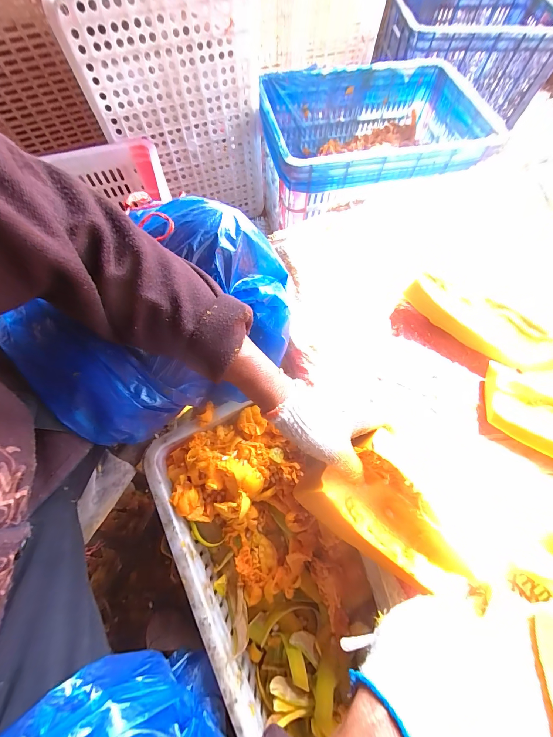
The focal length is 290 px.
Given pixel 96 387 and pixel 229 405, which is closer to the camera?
pixel 96 387

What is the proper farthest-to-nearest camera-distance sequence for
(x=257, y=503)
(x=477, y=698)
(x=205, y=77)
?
1. (x=205, y=77)
2. (x=257, y=503)
3. (x=477, y=698)

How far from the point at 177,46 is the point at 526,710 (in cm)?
100.0

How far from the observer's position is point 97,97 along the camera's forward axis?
0.533 metres

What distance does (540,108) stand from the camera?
1.165 metres

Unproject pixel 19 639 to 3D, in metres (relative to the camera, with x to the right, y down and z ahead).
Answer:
(-0.196, 0.207, 0.222)

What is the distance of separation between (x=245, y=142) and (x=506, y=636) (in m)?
0.966

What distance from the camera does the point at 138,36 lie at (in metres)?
0.486

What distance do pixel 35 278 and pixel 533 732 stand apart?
1.794 feet

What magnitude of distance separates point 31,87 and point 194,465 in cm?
97.0

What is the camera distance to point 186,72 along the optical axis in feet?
1.804

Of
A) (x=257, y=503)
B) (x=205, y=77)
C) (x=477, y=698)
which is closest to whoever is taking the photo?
(x=477, y=698)

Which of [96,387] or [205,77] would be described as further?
[205,77]

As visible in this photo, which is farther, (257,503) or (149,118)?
(149,118)

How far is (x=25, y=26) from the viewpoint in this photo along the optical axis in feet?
1.978

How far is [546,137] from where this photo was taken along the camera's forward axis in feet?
3.796

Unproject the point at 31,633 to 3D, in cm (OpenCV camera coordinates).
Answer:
(-18.9, 20.5, 22.5)

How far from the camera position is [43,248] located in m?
0.171

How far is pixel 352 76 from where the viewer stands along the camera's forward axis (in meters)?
0.745

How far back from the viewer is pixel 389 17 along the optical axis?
982 millimetres

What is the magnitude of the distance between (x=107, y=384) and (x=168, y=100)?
24.56 inches

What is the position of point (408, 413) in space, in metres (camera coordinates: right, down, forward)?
(0.165, 0.057, 0.364)

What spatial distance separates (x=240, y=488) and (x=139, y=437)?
14.8 cm
